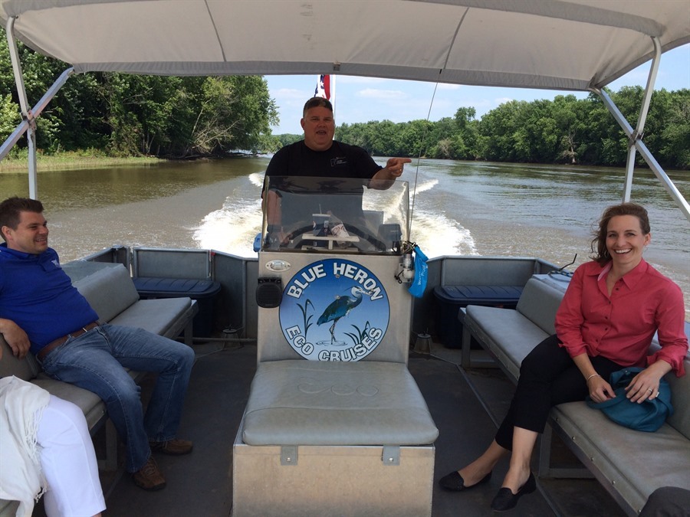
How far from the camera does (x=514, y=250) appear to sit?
508 inches

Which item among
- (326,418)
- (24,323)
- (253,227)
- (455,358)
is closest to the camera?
(326,418)

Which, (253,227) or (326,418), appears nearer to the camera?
(326,418)

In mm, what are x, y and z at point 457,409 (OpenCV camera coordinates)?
(664, 893, 3189)

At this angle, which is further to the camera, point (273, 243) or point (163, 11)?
point (163, 11)

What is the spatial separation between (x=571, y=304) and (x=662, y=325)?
1.17 ft

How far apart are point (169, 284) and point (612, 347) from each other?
3.14 m

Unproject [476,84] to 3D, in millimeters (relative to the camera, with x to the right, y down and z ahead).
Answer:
(1019, -1349, 4184)

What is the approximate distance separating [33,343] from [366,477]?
1.52 m

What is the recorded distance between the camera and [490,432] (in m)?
2.93

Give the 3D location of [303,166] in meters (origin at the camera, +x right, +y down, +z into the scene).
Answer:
(-0.23, -0.52, 3.08)

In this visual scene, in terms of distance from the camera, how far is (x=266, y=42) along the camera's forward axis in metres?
3.79

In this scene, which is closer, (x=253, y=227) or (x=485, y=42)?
(x=485, y=42)

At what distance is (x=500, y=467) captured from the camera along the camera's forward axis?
8.48ft

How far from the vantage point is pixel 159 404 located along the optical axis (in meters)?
2.56

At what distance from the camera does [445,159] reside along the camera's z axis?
51.6 metres

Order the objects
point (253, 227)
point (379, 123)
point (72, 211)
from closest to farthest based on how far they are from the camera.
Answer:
point (253, 227) < point (72, 211) < point (379, 123)

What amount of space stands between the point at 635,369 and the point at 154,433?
2.15 meters

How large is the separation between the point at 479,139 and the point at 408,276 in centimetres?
4739

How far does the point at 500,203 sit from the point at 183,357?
20.4m

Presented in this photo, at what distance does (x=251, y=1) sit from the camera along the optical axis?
3.15 m

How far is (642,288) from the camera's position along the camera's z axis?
2.18m

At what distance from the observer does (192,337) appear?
3939 millimetres
